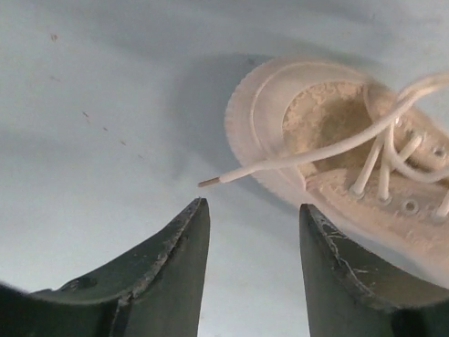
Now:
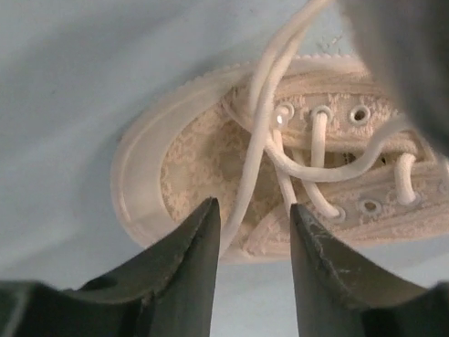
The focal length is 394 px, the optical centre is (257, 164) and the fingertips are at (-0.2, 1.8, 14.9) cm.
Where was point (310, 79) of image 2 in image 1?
[420, 116]
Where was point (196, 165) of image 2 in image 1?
[317, 109]
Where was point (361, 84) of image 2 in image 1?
[445, 138]
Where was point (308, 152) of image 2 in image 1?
[399, 149]
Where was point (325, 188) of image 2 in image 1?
[393, 177]
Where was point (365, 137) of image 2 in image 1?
[437, 164]
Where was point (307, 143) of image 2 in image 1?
[401, 145]
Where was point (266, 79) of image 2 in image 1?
[407, 96]
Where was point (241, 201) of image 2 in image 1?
[339, 147]
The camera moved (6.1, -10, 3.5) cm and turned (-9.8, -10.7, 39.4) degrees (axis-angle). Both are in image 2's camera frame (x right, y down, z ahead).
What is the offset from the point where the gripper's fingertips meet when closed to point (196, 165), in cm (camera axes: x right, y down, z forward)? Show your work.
Same point in image 1: (317, 109)
Lens distortion: small
Corrected for the turn = (317, 109) rotated by (9.8, 10.7, -39.4) degrees = (317, -14)
Disparity in y = -14 - 165 = -179 px
Pixels from centre = -14 - 164 = -178 px
Depth = (focal length · move down - pixels from centre · move ahead) / disparity = (394 · (-10) - (-178) · 3.5) / (-179) = (-3940 - (-623)) / (-179) = -3317 / (-179) = 18.5 cm
Right of the camera = (x - centre x) · depth / focal length = (196 - 257) · 18.5 / 394 = -2.9 cm
Down from the camera = (y - centre y) · depth / focal length = (165 - 164) · 18.5 / 394 = 0.0 cm
From the fingertips = (right, down, depth) - fingertips = (-2.9, 0.0, 18.5) - (-0.2, 1.8, 14.9) = (-2.7, -1.8, 3.6) cm
Would the fingertips close on that exact spot? no
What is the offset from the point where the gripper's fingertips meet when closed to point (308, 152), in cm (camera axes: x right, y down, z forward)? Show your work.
Same point in image 1: (399, 149)
Lens distortion: small
Corrected for the turn = (399, 149) rotated by (9.8, 10.7, -39.4) degrees = (419, -44)
Disparity in y = -44 - 152 = -196 px
Pixels from centre = -44 - 164 = -208 px
Depth = (focal length · move down - pixels from centre · move ahead) / disparity = (394 · (-10) - (-208) · 3.5) / (-196) = (-3940 - (-728)) / (-196) = -3212 / (-196) = 16.4 cm
Right of the camera = (x - centre x) · depth / focal length = (308 - 257) · 16.4 / 394 = 2.1 cm
Down from the camera = (y - centre y) · depth / focal length = (152 - 164) · 16.4 / 394 = -0.5 cm
From the fingertips = (right, down, depth) - fingertips = (2.1, -0.5, 16.4) - (-0.2, 1.8, 14.9) = (2.3, -2.3, 1.5) cm
Would the fingertips close on that exact spot? no
